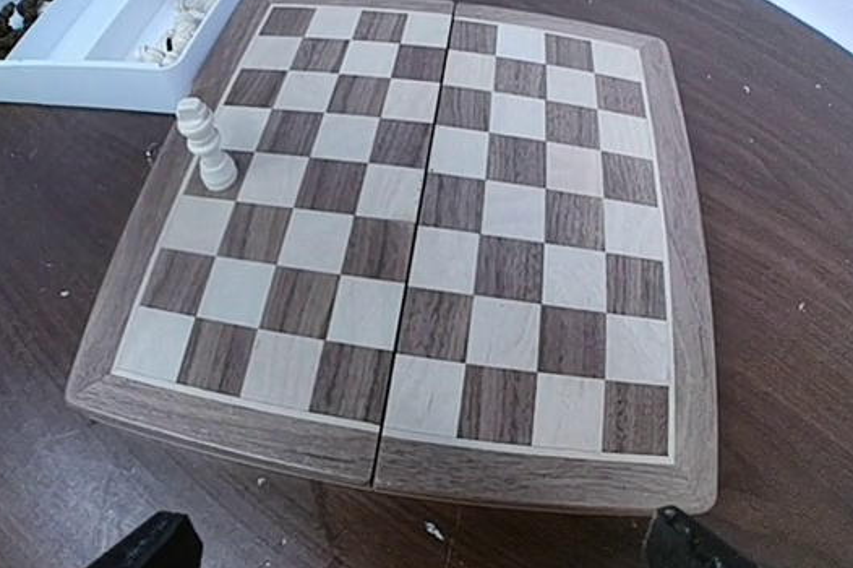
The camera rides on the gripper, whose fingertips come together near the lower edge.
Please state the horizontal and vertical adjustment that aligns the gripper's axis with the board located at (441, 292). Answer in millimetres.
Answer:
12 millimetres to the right and 21 millimetres down.
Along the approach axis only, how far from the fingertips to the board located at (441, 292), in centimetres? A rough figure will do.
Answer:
14 centimetres.
